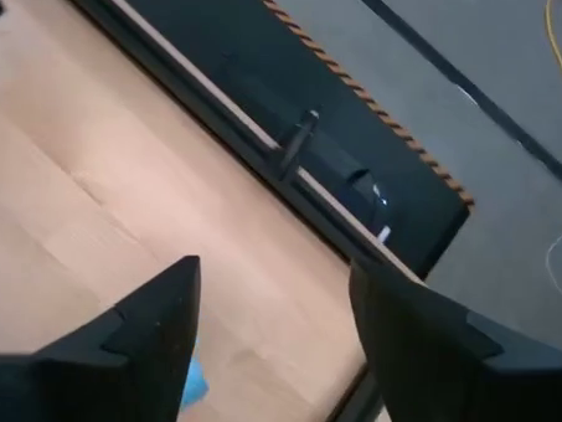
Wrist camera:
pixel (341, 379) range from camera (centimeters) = 30.8
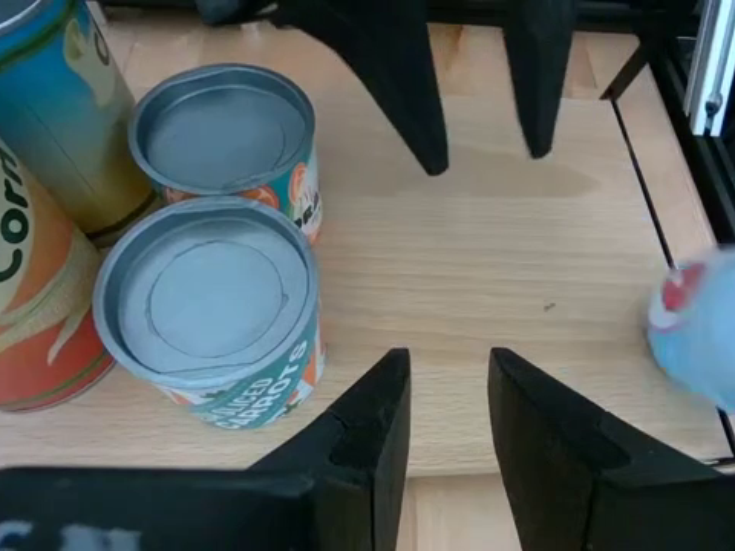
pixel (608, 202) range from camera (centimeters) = 24.1
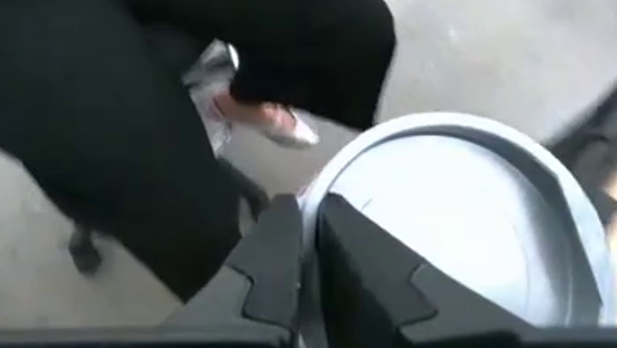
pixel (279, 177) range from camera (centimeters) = 122.1
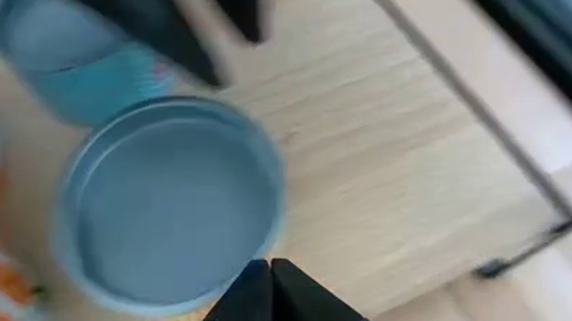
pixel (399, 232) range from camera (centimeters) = 15.0
